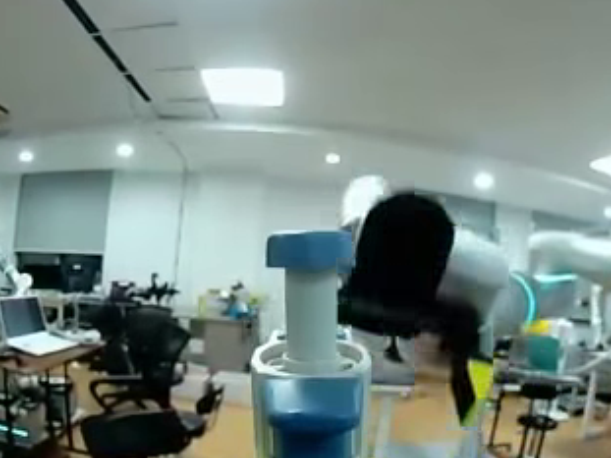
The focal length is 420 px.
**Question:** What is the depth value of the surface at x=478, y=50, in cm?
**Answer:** 225.8

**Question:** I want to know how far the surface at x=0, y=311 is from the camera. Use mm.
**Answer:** 1716

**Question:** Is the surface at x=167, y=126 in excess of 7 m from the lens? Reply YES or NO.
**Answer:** NO

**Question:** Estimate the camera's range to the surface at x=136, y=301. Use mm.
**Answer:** 4522

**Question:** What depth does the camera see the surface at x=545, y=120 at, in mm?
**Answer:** 2995

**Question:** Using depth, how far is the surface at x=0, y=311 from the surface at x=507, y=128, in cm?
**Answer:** 396.2

